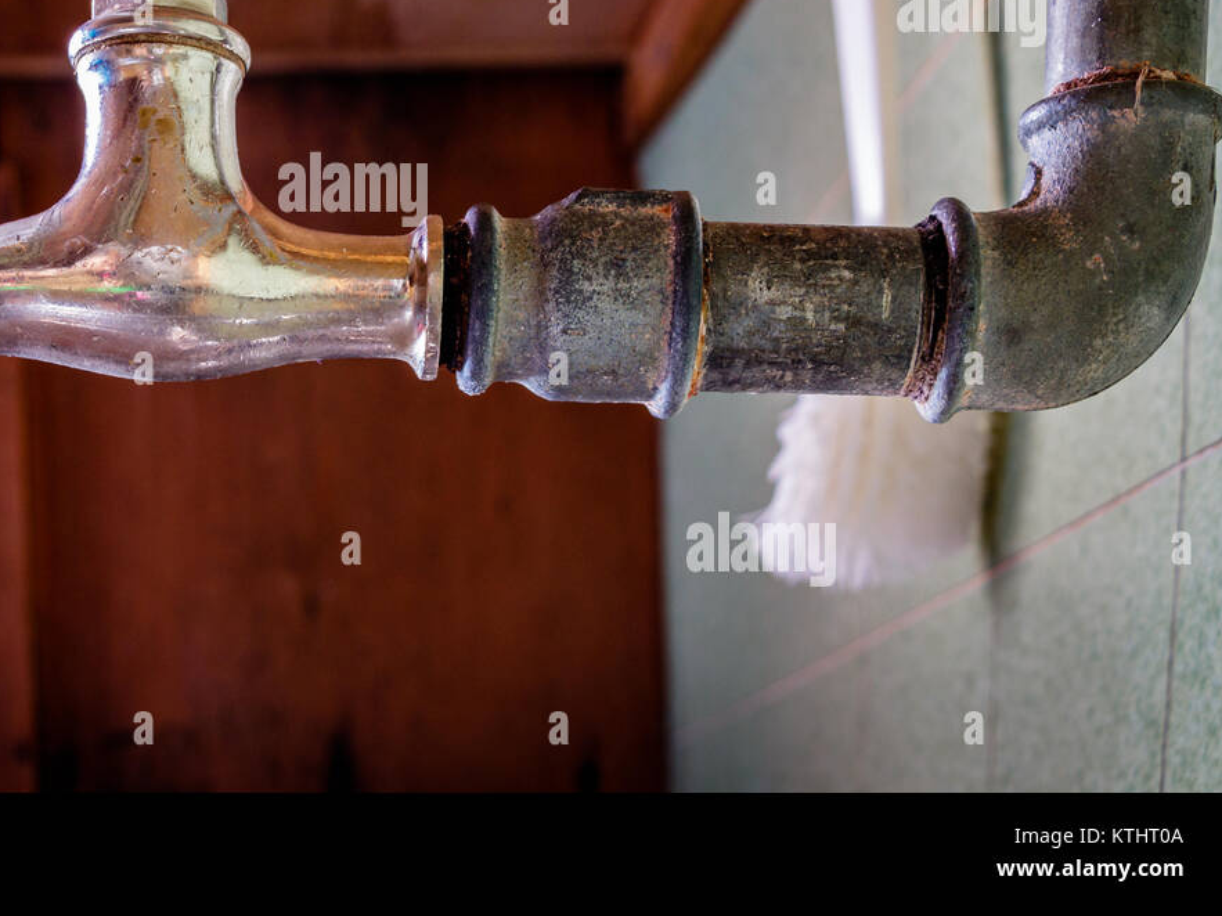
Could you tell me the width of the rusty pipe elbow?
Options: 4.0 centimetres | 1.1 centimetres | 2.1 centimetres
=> 4.0 centimetres
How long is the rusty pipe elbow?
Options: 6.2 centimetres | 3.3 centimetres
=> 6.2 centimetres
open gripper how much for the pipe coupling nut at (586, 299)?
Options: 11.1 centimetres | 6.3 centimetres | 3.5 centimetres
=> 3.5 centimetres
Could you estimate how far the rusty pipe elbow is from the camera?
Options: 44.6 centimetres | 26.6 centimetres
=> 26.6 centimetres
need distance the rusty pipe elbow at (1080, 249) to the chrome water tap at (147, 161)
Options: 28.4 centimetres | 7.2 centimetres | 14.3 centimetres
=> 14.3 centimetres
